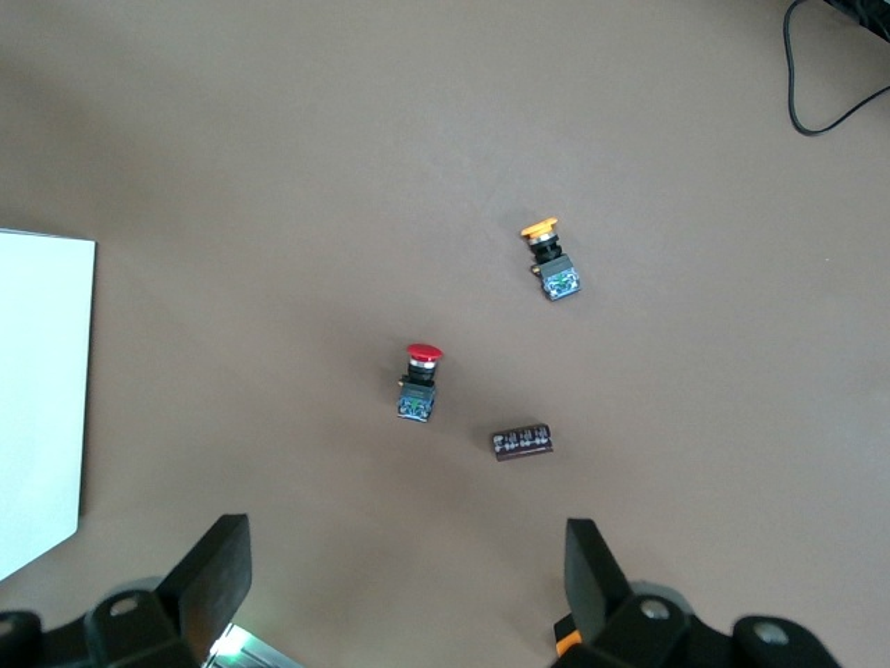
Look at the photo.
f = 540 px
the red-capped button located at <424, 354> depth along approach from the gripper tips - 402mm.
